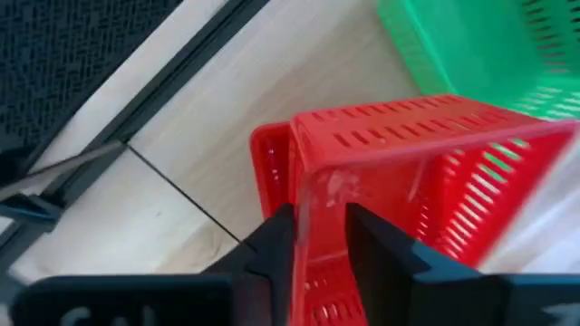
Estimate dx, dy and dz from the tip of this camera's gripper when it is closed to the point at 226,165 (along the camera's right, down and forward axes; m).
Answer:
(-0.060, -0.019, 0.110)

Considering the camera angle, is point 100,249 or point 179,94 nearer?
point 179,94

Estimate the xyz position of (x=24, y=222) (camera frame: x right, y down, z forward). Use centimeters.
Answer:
(-21.2, 4.5, 22.9)

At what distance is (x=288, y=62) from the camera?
208 mm

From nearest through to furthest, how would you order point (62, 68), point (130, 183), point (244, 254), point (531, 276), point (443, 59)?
point (531, 276), point (244, 254), point (443, 59), point (130, 183), point (62, 68)

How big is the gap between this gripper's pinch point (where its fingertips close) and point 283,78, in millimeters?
130

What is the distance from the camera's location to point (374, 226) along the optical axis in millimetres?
83

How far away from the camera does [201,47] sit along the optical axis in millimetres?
214

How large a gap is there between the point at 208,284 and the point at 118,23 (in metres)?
0.555

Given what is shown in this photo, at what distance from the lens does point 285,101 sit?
21.4cm

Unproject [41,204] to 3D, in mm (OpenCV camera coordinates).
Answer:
(-198, 30, 229)

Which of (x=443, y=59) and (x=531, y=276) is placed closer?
(x=531, y=276)

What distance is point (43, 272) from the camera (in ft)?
0.879

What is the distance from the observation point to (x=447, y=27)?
0.219 meters

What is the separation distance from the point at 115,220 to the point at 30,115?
1.214ft

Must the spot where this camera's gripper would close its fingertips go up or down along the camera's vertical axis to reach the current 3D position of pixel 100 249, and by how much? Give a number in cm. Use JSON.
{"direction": "down", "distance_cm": 5.9}

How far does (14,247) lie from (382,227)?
12.31 inches

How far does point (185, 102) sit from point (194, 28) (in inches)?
2.45

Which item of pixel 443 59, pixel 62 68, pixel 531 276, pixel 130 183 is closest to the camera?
pixel 531 276

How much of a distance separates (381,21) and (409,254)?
0.627ft

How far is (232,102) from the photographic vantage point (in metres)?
0.209

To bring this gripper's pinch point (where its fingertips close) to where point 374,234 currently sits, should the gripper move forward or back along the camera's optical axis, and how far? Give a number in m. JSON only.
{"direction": "back", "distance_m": 0.031}

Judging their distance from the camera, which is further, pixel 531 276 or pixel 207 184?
pixel 207 184

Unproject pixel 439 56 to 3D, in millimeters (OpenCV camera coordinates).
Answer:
(113, -84, 224)

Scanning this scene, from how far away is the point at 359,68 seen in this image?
21.8 cm

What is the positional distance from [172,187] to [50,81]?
0.384 metres

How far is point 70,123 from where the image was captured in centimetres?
23.4
